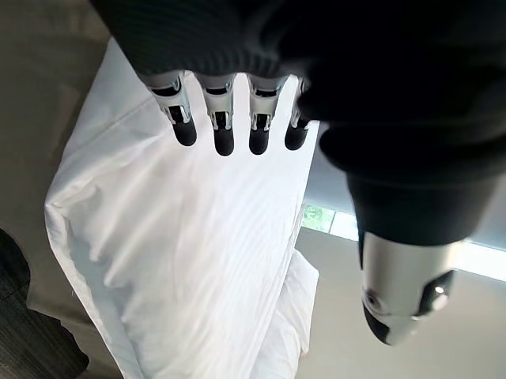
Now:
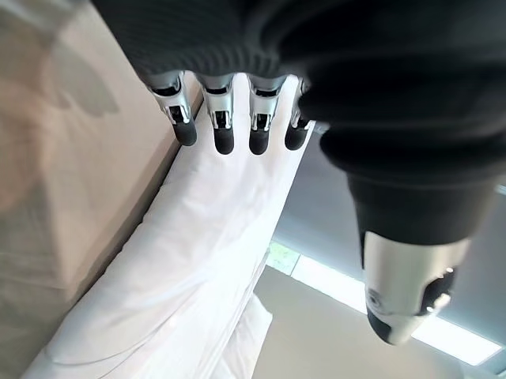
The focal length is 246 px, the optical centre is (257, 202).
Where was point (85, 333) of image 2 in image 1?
hidden
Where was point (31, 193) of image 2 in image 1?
out of view
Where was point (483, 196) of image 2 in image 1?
on the gripper
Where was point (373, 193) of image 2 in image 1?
on the gripper
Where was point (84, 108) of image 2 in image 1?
out of view
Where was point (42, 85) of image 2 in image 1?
out of view
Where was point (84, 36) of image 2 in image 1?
out of view
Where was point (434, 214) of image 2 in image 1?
on the gripper
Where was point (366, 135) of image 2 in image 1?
on the gripper
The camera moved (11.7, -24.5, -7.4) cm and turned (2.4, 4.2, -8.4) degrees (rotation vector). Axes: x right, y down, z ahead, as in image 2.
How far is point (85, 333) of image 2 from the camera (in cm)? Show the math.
In image 1: hidden, so can't triangulate
Estimated depth: about 23.3 cm
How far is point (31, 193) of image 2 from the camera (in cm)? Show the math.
In image 1: out of view, so can't triangulate
Estimated depth: about 17.2 cm
